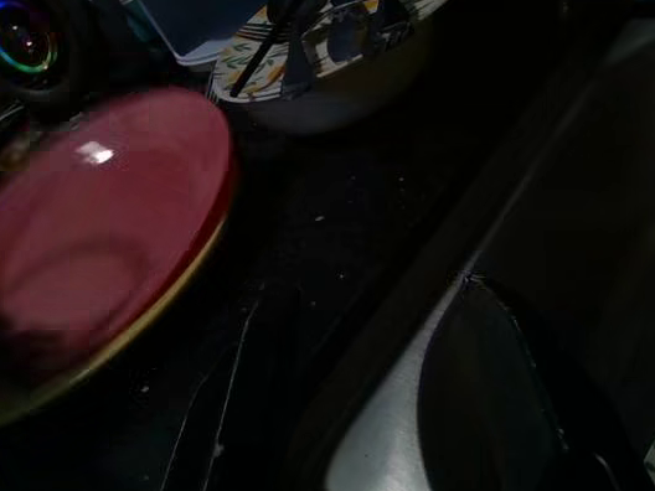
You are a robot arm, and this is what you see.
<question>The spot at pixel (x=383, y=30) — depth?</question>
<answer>22.3 centimeters</answer>
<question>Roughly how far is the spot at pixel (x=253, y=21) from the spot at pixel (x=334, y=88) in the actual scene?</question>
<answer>15.0 centimeters</answer>
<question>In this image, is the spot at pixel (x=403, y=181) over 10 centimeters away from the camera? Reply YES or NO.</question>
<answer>YES</answer>
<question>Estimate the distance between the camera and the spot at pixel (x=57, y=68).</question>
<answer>49.2 centimeters</answer>
